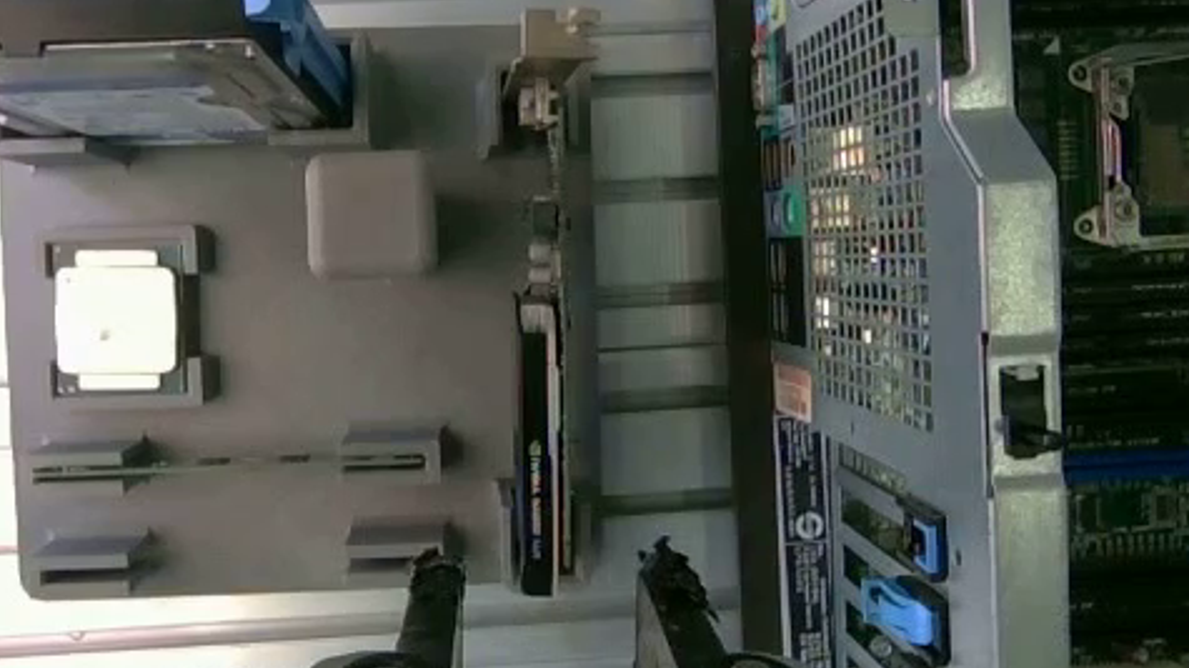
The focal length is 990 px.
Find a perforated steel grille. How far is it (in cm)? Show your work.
Position in the image: (857, 96)
Opposite edges: (852, 12), (876, 411)
Size in the image = √((876 - 852)² + (411 - 12)²) = 400 px
Physical size ≈ 11.0 cm
Depth = focal length · physical size / size in the image = 990 · 11.0 / 400 = 27.2 cm
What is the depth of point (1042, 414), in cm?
20.9
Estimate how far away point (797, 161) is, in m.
0.321
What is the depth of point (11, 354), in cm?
35.9
